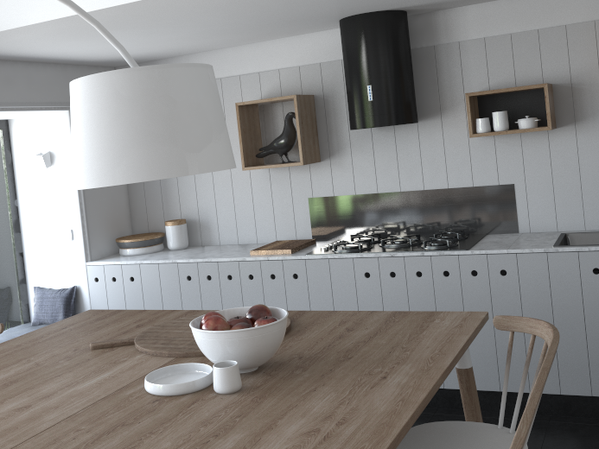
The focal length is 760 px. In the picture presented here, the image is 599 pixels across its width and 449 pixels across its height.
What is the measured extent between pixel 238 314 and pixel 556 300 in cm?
215

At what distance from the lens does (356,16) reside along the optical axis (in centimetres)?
445

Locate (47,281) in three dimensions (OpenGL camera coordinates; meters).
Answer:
(-1.83, -0.42, -5.51)

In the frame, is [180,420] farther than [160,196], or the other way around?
[160,196]

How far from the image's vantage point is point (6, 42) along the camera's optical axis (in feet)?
13.2

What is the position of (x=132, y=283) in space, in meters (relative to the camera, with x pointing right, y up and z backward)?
(-1.13, -0.40, -5.19)

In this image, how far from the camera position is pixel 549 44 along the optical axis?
175 inches

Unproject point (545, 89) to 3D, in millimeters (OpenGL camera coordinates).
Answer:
(1360, 751, -4260)

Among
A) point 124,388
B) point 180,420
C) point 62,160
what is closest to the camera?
point 180,420

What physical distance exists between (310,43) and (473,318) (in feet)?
9.05

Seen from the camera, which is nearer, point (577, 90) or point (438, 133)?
point (577, 90)

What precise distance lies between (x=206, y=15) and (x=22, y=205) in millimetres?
2448

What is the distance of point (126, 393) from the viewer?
7.66 ft

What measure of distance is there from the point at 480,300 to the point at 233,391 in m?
2.33

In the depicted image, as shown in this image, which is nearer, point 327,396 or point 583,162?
point 327,396

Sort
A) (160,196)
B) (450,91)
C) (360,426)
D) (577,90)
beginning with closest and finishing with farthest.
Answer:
(360,426)
(577,90)
(450,91)
(160,196)

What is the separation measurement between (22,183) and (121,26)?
205 centimetres

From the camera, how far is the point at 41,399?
2.35 meters

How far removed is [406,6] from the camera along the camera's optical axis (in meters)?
4.37

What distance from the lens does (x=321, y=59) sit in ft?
16.5

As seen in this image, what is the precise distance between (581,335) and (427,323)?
1617mm

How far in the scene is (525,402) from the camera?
4253 millimetres

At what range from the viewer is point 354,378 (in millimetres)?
2273
